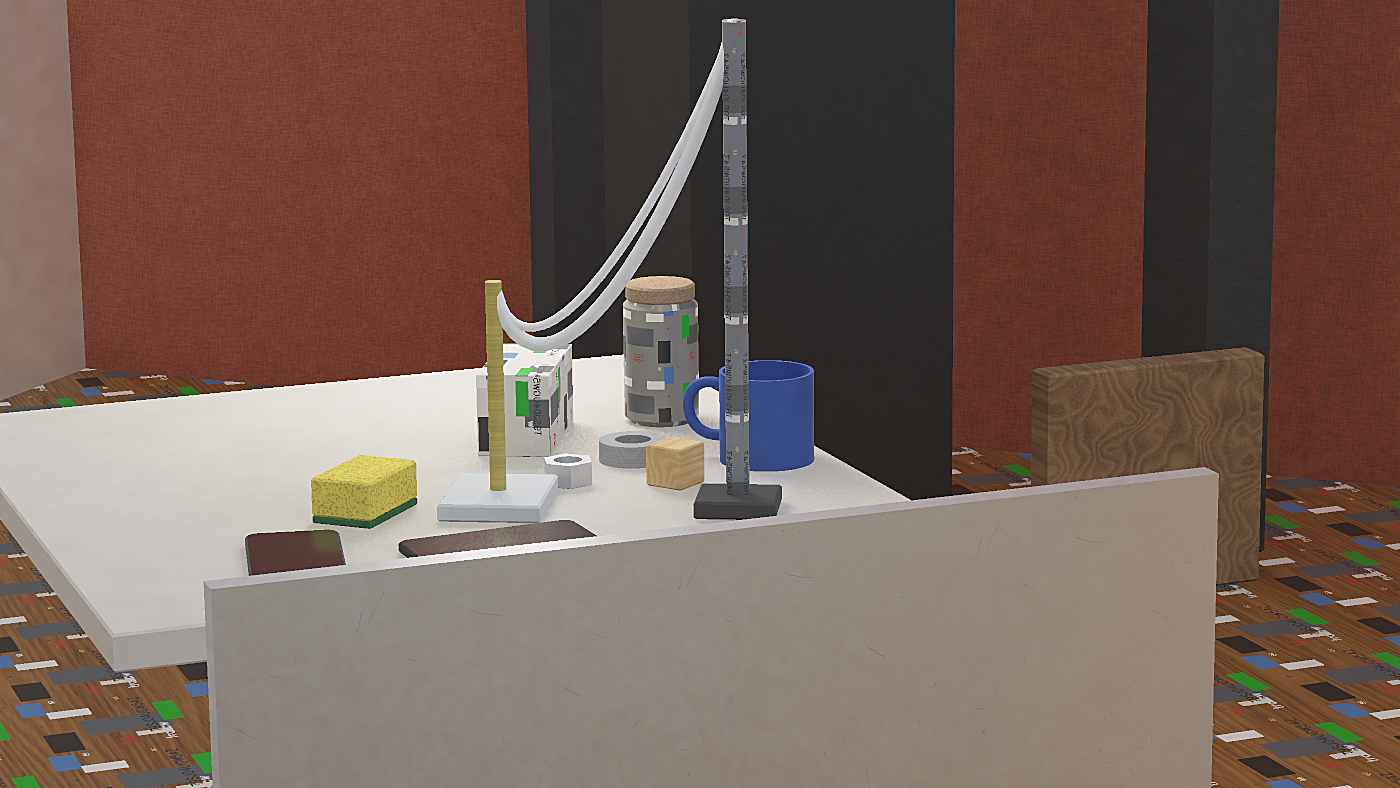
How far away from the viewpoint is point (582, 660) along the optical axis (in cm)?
228.3

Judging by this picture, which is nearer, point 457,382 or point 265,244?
point 457,382

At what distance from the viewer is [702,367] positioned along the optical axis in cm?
465.0

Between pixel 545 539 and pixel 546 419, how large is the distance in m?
0.30

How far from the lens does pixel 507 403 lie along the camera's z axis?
3.05 metres

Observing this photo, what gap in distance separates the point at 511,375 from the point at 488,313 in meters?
0.20

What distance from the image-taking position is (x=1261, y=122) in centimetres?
490.1

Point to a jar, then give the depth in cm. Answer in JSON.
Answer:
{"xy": [659, 349], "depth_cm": 314.1}

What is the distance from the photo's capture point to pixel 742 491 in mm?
2865

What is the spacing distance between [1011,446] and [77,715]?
6.055 ft

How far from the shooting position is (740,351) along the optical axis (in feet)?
9.31

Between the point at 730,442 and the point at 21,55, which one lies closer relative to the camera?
the point at 730,442

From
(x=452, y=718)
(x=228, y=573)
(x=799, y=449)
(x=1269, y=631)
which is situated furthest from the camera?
(x=1269, y=631)

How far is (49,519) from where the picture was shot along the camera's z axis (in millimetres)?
2873

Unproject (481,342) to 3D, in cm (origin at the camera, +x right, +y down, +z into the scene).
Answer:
(-37.9, -8.9, 599.7)

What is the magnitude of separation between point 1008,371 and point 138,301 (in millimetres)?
1648

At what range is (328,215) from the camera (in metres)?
6.06

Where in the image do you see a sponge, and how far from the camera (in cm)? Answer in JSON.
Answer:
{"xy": [364, 491], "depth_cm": 282.7}

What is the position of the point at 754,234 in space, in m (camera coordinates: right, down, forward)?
(0.073, -0.214, 4.637)
